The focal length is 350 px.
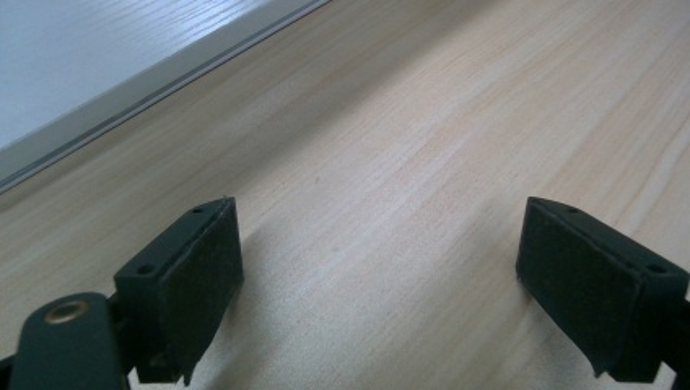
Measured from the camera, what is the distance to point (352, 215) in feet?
0.367

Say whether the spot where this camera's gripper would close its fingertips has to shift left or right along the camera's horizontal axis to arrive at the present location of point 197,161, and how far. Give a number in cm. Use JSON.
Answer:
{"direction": "left", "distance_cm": 6.0}

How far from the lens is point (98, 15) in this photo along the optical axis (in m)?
0.134

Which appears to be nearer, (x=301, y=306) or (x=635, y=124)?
(x=301, y=306)

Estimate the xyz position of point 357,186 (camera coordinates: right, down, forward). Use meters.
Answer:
(0.004, -0.003, 0.117)

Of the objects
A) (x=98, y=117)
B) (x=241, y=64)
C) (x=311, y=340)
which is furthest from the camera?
(x=241, y=64)

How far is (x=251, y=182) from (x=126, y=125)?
5.4 centimetres

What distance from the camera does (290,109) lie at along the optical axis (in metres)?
0.132

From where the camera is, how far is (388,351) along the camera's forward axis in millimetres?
94

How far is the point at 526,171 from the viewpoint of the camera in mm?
120

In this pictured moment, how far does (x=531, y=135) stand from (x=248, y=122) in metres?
0.103

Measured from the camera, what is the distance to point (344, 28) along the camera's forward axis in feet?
0.507

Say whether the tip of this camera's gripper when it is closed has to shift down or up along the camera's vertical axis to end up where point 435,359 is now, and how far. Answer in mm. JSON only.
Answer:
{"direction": "down", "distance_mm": 36}

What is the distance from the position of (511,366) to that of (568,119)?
9.4 centimetres

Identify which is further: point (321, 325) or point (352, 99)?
point (352, 99)

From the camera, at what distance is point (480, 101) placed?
135 mm

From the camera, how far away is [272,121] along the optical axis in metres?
0.130

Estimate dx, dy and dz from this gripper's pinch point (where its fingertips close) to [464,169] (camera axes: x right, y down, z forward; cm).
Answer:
(3.1, -1.6, 0.7)

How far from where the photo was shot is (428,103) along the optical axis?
0.134 m

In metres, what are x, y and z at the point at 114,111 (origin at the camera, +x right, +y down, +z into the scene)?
(-0.081, -0.029, 0.123)

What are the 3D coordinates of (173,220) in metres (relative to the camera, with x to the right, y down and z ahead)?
(-0.053, 0.008, 0.109)

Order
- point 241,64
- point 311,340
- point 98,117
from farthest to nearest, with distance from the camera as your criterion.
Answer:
point 241,64 → point 98,117 → point 311,340

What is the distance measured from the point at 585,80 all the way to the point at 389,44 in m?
0.080

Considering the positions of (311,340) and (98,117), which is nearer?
(311,340)

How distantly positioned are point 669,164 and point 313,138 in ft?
0.409

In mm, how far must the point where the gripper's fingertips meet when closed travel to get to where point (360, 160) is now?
22

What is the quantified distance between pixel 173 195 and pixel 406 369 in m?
0.088
